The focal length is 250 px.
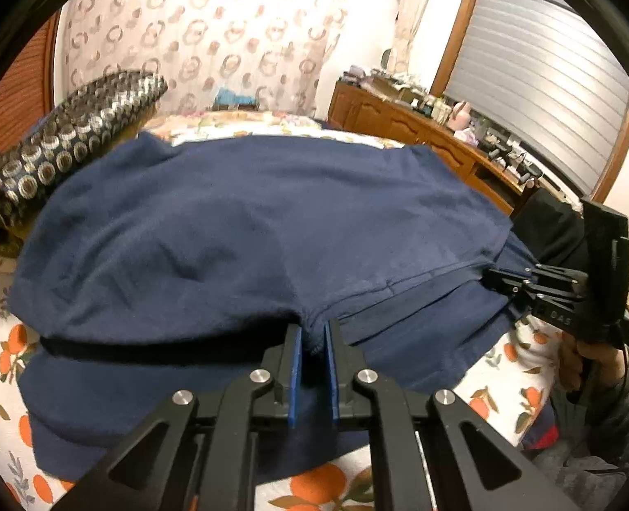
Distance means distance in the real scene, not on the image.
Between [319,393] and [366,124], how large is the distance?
6.478ft

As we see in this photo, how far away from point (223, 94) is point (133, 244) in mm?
1978

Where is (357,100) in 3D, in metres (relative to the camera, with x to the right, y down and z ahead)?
(0.343, -1.249, 1.742)

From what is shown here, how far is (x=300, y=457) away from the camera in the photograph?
9.0 centimetres

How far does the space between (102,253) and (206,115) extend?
1290 mm

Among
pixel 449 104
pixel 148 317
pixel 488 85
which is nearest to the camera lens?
pixel 148 317

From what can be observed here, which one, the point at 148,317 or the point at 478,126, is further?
the point at 478,126

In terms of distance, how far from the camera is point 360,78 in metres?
1.677

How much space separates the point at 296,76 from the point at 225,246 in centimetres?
212.4

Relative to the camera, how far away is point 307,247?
17.6 centimetres

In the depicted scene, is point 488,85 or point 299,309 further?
point 488,85

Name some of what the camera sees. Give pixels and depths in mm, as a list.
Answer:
- orange-print bedsheet [497,371]: 148 mm

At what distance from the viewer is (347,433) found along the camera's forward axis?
101 mm

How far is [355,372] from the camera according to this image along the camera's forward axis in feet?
0.256

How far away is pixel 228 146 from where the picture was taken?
0.258 meters

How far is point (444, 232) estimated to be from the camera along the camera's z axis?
238 millimetres

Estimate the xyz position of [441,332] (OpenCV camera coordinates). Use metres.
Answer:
(0.081, 0.049, 0.142)

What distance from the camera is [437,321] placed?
5.96 inches
